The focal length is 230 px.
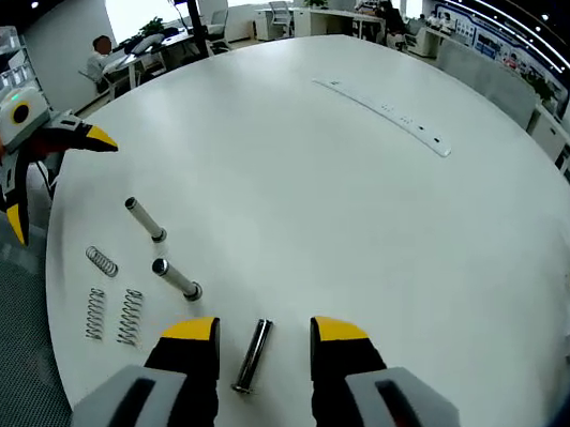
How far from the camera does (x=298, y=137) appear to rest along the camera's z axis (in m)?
0.289

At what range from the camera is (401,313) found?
0.157 m

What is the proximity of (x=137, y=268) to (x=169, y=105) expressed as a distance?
1.181 feet

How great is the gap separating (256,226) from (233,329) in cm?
9.6

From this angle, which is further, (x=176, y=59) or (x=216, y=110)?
(x=176, y=59)

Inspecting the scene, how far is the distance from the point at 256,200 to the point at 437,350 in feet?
0.744

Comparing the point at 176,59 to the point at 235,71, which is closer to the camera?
the point at 235,71

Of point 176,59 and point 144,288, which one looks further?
point 176,59

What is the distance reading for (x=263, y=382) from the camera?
0.131m

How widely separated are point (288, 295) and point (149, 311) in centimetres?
12.4

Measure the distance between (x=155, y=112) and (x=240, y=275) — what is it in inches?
15.53

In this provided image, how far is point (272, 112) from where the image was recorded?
1.089 ft

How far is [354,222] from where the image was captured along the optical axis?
210 millimetres

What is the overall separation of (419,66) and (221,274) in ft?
2.802

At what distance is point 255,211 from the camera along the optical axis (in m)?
0.221

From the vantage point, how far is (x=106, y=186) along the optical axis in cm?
25.6

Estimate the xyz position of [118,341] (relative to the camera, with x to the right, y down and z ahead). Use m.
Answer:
(-0.148, 0.119, 0.139)

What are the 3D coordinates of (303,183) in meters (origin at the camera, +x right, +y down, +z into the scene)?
(0.020, -0.032, 0.240)

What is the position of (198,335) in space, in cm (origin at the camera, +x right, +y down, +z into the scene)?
(-3.7, 5.5, 8.5)

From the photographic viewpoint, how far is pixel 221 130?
310 millimetres

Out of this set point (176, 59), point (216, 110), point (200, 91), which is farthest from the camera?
point (176, 59)

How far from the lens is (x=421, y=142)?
0.936ft

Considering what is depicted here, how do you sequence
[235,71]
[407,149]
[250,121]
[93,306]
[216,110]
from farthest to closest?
[235,71]
[216,110]
[250,121]
[407,149]
[93,306]
